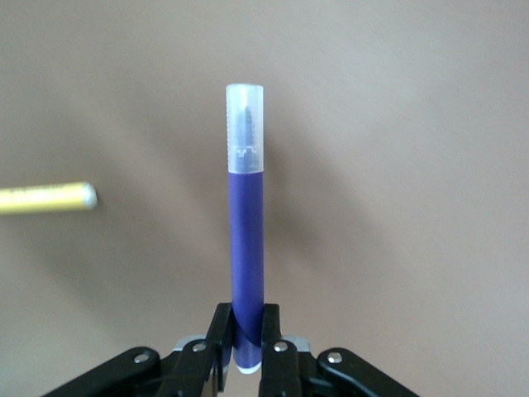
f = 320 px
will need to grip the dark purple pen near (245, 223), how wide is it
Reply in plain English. For the dark purple pen near (245, 223), the width is 15 millimetres.
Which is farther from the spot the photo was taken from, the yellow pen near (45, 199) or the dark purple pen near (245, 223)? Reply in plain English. In terms of distance to the camera, between the yellow pen near (45, 199) and the dark purple pen near (245, 223) the larger belongs to the yellow pen.
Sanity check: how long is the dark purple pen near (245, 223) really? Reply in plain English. Tip to tip, the dark purple pen near (245, 223) measures about 133 millimetres.
